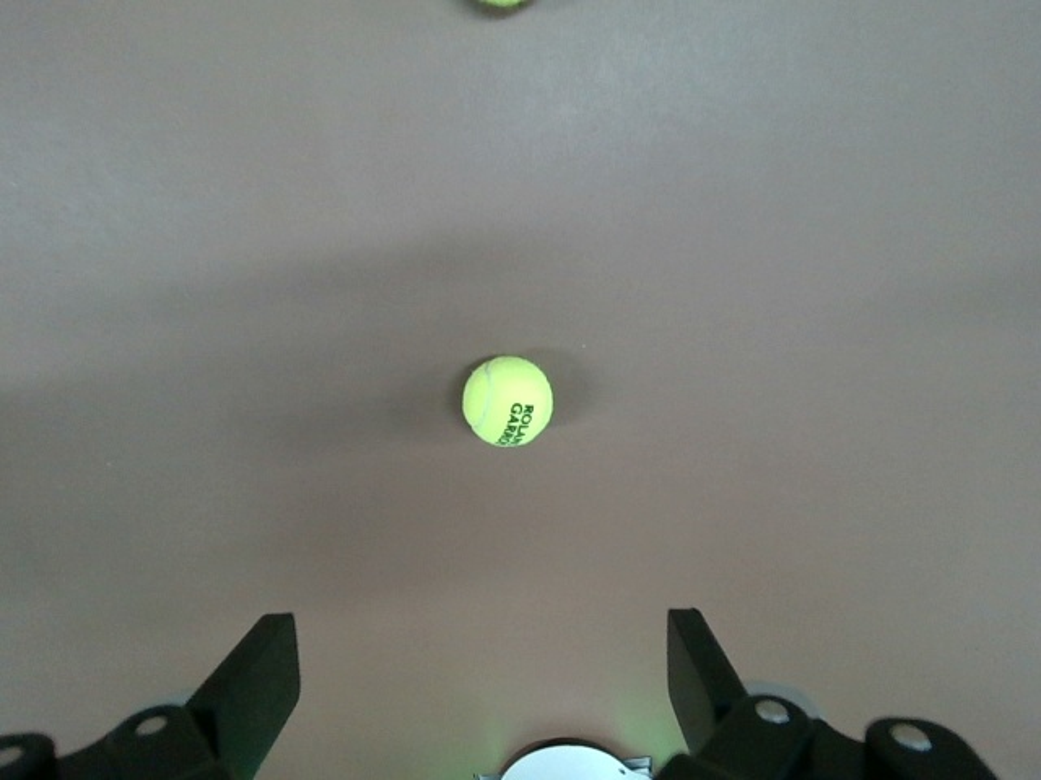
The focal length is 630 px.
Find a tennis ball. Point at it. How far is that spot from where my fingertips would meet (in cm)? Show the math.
Where the fingertips would meet: at (482, 621), depth ≈ 16.4 cm
Tennis ball: at (508, 397), depth ≈ 45.3 cm
Ahead = object depth - fingertip depth = 45.3 - 16.4 = 28.9 cm
Right of the fingertips ≈ 0.0 cm
Down from the fingertips ≈ -5.6 cm
Straight-line distance = √(ahead² + right² + down²) = √(28.9² + 0.0² + (-5.6)²) = 29.4 cm
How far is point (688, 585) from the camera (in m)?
0.58
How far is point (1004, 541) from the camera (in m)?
0.57
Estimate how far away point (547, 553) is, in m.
0.57
